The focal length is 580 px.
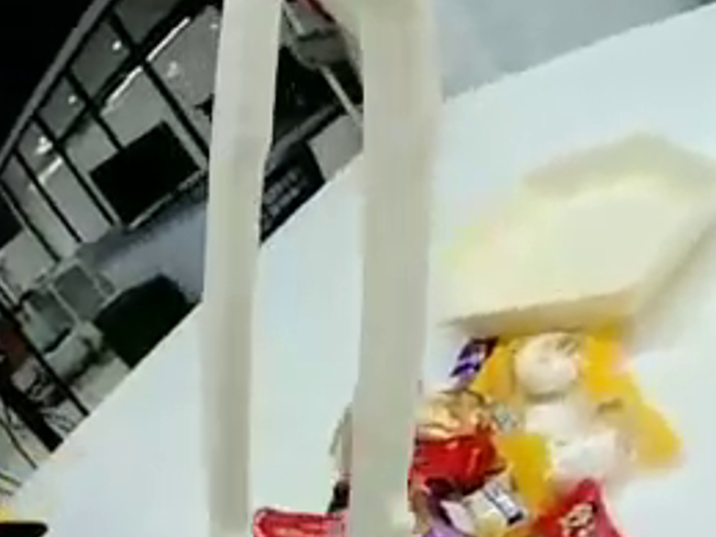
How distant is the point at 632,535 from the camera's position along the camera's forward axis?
0.605 feet

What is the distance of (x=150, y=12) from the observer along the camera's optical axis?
3.85 metres

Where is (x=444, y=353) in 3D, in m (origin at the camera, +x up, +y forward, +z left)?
(-0.054, 0.367, -0.056)

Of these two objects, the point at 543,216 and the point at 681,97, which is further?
the point at 681,97

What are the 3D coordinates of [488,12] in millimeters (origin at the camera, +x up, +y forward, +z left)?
(1194, 2484, -631)

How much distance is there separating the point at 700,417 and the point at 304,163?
2440 mm

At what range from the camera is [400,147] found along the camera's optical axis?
68 millimetres

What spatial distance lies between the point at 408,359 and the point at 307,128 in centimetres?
266.3

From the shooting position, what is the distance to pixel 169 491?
393mm

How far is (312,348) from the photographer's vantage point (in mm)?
482

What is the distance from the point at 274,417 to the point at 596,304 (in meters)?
0.24

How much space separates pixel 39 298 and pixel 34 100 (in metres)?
1.89

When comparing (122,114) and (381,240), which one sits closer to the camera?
(381,240)

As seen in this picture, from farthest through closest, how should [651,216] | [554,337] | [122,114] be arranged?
[122,114]
[651,216]
[554,337]

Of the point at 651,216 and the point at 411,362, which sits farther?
the point at 651,216

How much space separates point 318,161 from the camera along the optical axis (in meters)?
2.61

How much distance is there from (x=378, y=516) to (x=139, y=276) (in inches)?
114.96

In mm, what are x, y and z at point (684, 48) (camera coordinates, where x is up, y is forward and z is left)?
(293, 638, -433)

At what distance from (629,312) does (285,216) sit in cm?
224.3

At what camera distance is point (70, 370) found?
4111 mm

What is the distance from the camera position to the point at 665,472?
0.654 feet

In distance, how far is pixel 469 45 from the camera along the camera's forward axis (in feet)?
7.99

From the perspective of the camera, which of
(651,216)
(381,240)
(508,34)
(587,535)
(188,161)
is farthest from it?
(188,161)
